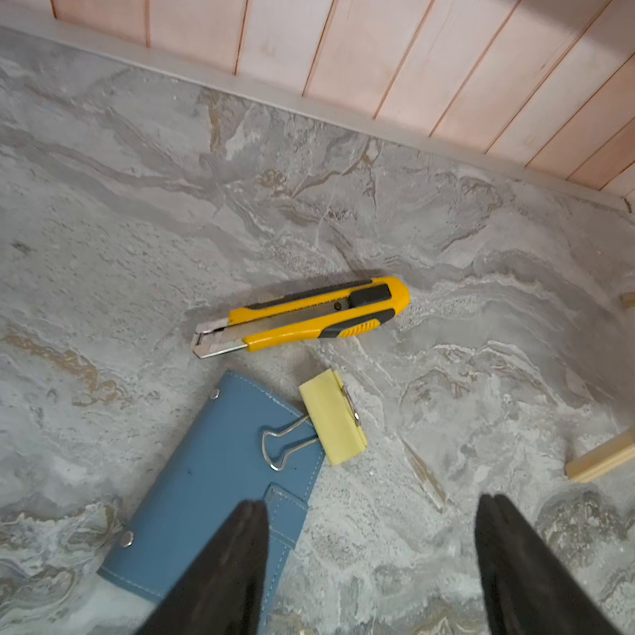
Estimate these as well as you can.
Which side of the photo, top or bottom, should a crop start from so that the yellow binder clip at (332, 418) disappears before the yellow-and-black utility knife at (311, 313)?
Answer: bottom
In standard image coordinates, where y grows downward, which of the yellow-and-black utility knife at (311, 313) or the yellow binder clip at (332, 418) has the larger y value?
Answer: the yellow binder clip
